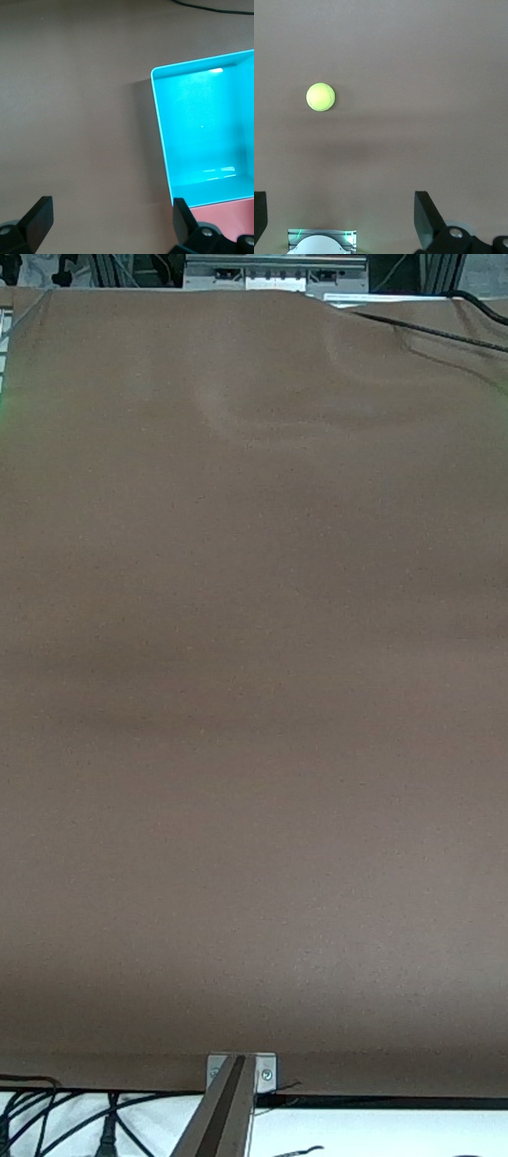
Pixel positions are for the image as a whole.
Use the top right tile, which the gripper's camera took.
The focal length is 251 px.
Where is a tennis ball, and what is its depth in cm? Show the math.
Pixel: (321, 97)
Edges: (305, 97), (335, 97)
Apparent size = 335 − 305 = 30 px
True size ≈ 6.9 cm
Distance = focal length × true size ÷ apparent size = 251 × 6.9 ÷ 30 = 57.7 cm
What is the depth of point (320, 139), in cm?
64.4
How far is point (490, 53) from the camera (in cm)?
59.5
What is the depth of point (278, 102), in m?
0.626
